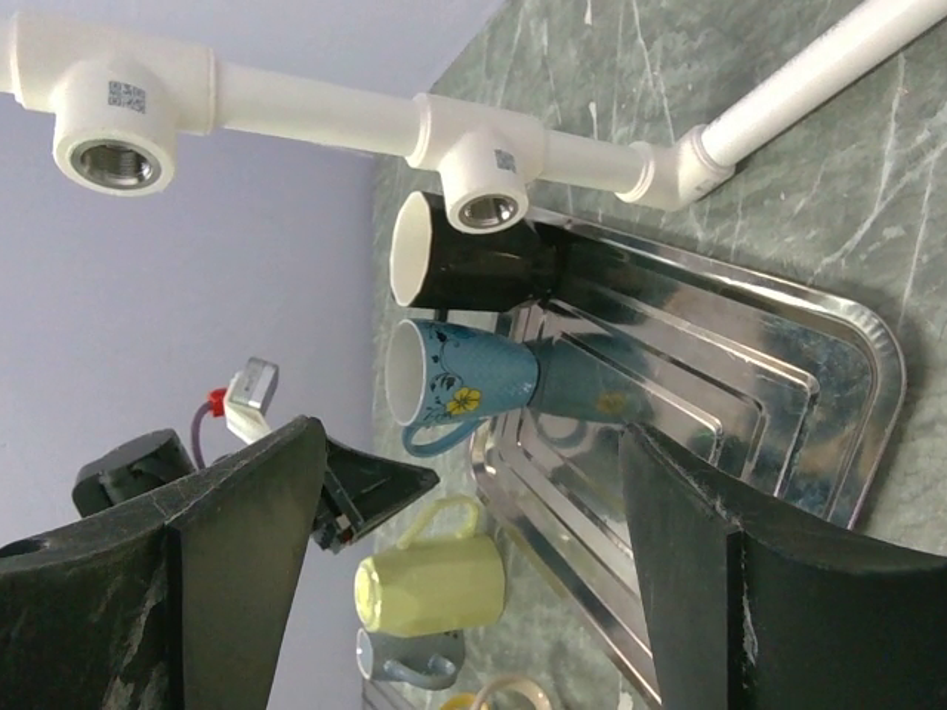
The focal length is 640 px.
Does the TCP fall short of the yellow mug at (x=431, y=585) after 20 centimetres along its heading?
(A) Yes
(B) No
Answer:
B
Robot self-check: advance 20 centimetres in gripper direction; still short of the metal tray at (x=758, y=363)?
(A) No
(B) Yes
Answer:
A
Looking down from my wrist, is the metal tray at (x=758, y=363) off to my left?
(A) Yes
(B) No
Answer:
B
my fingertips and the blue mug at (x=460, y=373): how far apart?
(A) 7.1 centimetres
(B) 19.8 centimetres
(C) 11.8 centimetres
(D) 33.0 centimetres
Answer:
D
Is the yellow mug at (x=431, y=585) left or right of the gripper, and by how much?
(A) 4.8 centimetres to the left
(B) 4.8 centimetres to the right
Answer:
A
